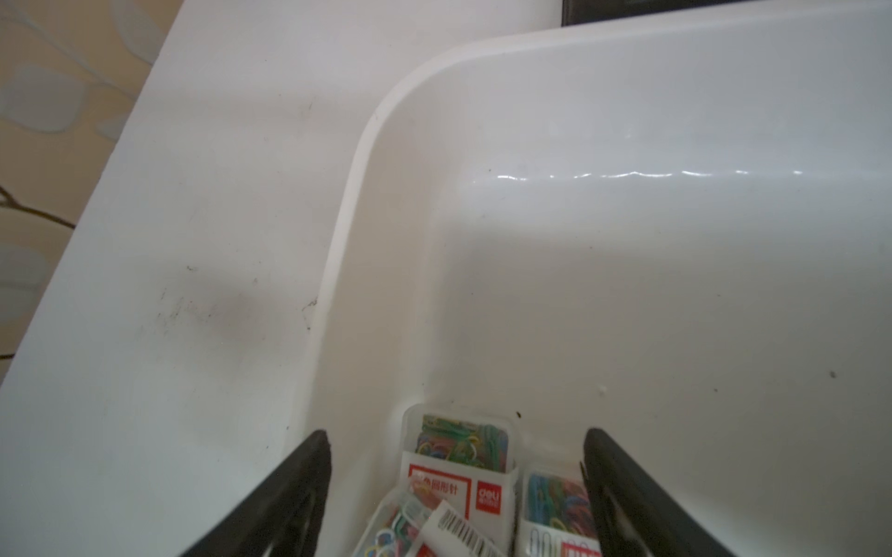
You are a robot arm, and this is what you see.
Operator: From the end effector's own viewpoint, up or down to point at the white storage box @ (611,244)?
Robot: up
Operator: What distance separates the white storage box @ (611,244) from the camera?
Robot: 15.9 centimetres
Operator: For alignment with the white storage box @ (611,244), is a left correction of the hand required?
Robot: no
